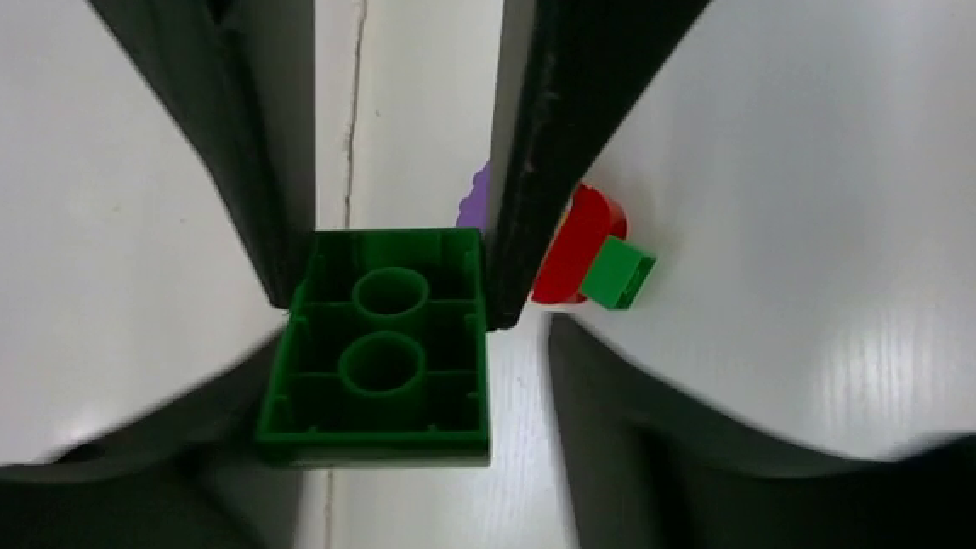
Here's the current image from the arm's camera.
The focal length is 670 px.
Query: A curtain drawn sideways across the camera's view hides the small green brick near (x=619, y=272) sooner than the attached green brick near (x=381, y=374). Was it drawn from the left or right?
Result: right
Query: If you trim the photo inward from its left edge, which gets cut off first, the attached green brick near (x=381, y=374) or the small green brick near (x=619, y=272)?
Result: the attached green brick
